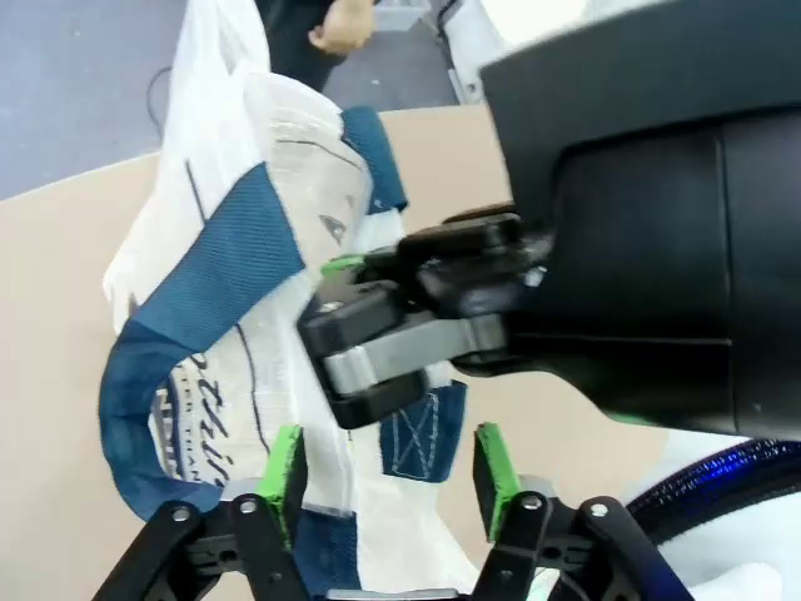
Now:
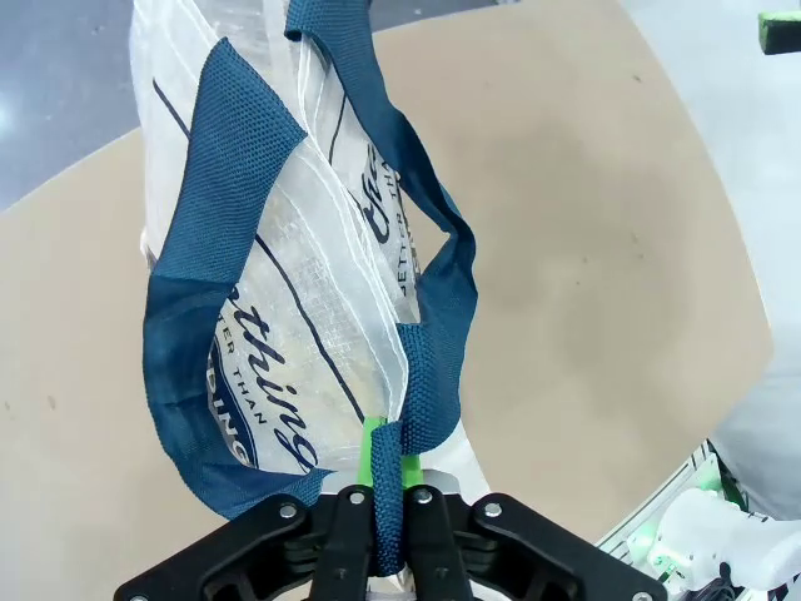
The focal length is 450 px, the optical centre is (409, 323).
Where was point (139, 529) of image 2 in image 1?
[71, 553]
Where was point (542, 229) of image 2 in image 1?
hidden
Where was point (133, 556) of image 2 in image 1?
[62, 579]
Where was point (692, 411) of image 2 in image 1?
[590, 490]
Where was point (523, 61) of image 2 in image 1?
[474, 164]
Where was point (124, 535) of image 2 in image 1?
[55, 557]
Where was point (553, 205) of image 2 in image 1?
hidden
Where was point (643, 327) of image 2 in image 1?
[550, 413]
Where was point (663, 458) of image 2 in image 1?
hidden
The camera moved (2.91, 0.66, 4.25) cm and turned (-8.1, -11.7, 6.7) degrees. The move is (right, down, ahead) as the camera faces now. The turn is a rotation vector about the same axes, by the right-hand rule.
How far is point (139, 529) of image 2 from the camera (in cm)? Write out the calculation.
In image 1: (71, 553)
Lens distortion: too large to triangulate
Depth by eye ≈ 33.4 cm
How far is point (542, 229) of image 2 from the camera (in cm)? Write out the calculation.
In image 1: hidden, so can't triangulate
Depth by eye ≈ 43.2 cm
